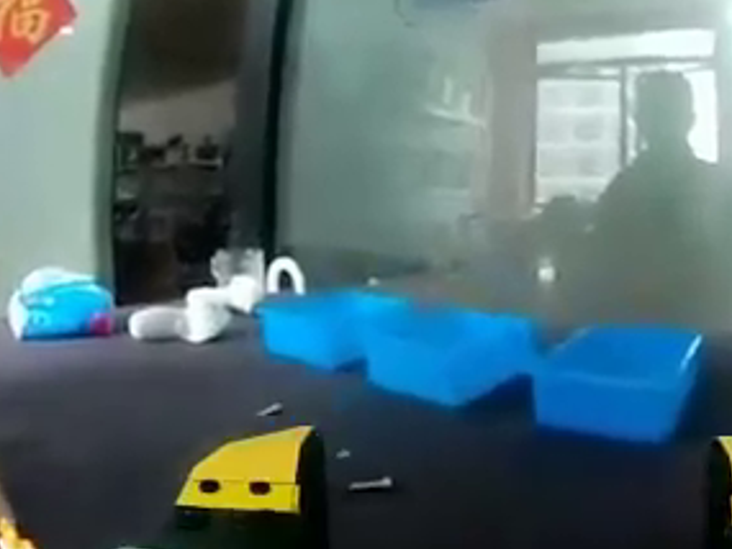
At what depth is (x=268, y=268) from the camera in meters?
1.154

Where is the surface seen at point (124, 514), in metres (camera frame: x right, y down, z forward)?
(-0.153, 0.145, 0.283)

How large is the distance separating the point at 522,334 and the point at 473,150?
0.390 metres

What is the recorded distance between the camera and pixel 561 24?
2.298 ft

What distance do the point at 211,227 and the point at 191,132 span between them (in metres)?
0.272

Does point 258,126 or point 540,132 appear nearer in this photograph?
point 540,132

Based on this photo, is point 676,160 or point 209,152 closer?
point 676,160

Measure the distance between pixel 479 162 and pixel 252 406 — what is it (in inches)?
21.25

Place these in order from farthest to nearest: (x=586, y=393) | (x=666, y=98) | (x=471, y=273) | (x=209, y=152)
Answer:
(x=209, y=152), (x=471, y=273), (x=666, y=98), (x=586, y=393)

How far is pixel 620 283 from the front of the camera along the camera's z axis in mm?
699

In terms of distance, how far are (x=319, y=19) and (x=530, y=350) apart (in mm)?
814

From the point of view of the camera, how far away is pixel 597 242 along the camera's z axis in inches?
28.14

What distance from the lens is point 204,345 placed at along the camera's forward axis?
0.643 m

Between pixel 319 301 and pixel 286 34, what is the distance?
0.664 meters

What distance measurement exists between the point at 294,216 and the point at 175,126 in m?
0.654

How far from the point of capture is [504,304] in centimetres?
82.8

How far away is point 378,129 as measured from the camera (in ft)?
3.116

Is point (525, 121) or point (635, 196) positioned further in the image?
point (525, 121)

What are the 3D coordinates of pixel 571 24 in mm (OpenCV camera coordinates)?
(288, -365, 690)

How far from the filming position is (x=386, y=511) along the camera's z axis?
302mm

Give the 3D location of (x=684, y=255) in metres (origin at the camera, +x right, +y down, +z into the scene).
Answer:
(0.418, -0.016, 0.633)

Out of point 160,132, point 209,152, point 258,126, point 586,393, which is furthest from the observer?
point 160,132

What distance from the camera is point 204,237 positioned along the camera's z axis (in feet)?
4.959
